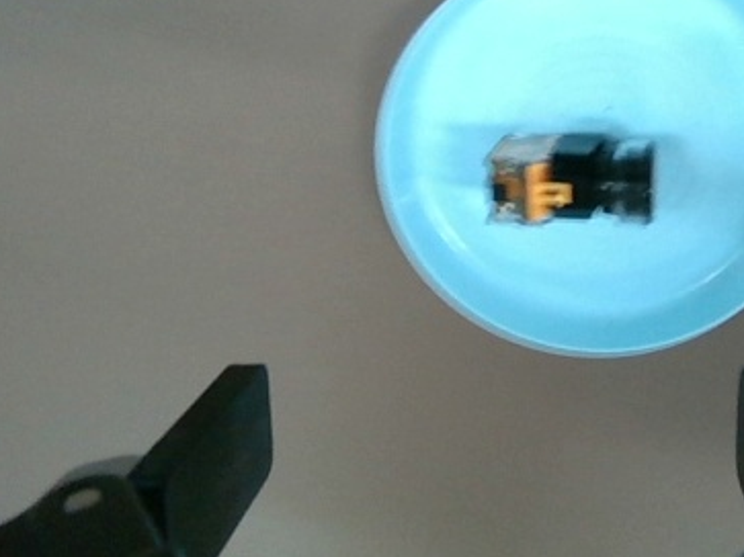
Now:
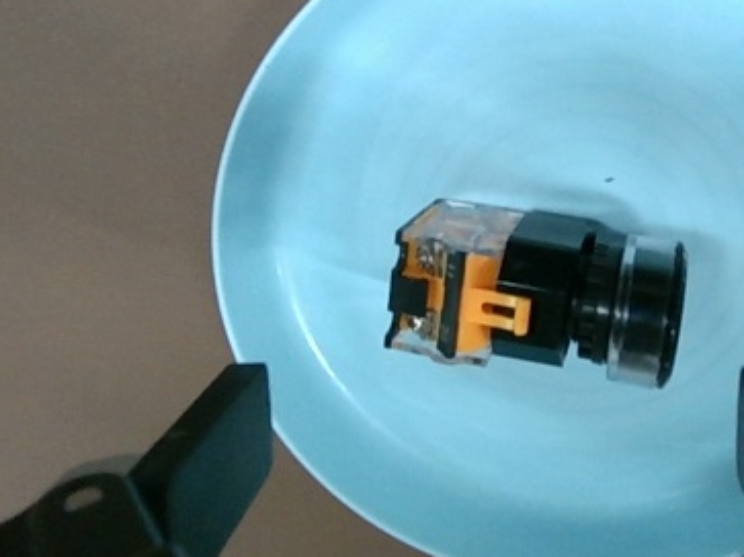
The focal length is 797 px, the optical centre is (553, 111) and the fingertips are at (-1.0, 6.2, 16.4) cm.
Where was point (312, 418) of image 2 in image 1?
[452, 273]
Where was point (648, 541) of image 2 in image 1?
[656, 323]
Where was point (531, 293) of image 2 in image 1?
[570, 180]
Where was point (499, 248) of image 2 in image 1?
[548, 158]
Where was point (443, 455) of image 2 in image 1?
[531, 285]
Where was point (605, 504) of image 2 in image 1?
[630, 304]
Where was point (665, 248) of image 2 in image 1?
[641, 146]
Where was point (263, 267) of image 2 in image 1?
[410, 191]
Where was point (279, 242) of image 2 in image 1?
[417, 176]
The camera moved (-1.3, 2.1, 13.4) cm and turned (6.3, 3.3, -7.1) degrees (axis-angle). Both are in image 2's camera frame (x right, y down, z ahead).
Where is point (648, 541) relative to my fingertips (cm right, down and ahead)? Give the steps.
In image 1: (656, 323)
Lens distortion: small
With the camera's turn undone = (656, 323) rotated by (-6.3, -3.3, 7.1) degrees = (579, 427)
Disparity in y = 427 - 541 = -114 px
Pixels from centre = 427 - 111 = 316 px
Depth = (focal length × move down - pixels from centre × move ahead) / disparity = (797 × 2.1 - 316 × 13.4) / (-114) = (1673.7 - 4234.4) / (-114) = -2560.7 / (-114) = 22.5 cm
Right of the camera ≈ 2.7 cm
Down from the camera ≈ 12.3 cm
Offset = (right, down, depth) - fingertips = (2.7, 12.3, 22.5) - (-1.0, 6.2, 16.4) = (3.7, 6.1, 6.1) cm
Between the fingers? no
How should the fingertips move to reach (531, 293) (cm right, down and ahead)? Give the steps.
In image 1: (570, 180)
Lens distortion: small
With the camera's turn undone = (570, 180) rotated by (-6.3, -3.3, 7.1) degrees = (510, 268)
Disparity in y = 268 - 293 = -25 px
Pixels from centre = 268 - 111 = 157 px
Depth = (focal length × move down - pixels from centre × move ahead) / disparity = (797 × 2.1 - 157 × 13.4) / (-25) = (1673.7 - 2103.8) / (-25) = -430.1 / (-25) = 17.2 cm
Right of the camera = (x - centre x) × depth / focal length = (531 - 553) × 17.2 / 797 = -0.5 cm
Down from the camera = (y - centre y) × depth / focal length = (293 - 111) × 17.2 / 797 = 3.9 cm
Offset = (right, down, depth) - fingertips = (-0.5, 3.9, 17.2) - (-1.0, 6.2, 16.4) = (0.5, -2.3, 0.8) cm
Between the fingers? no
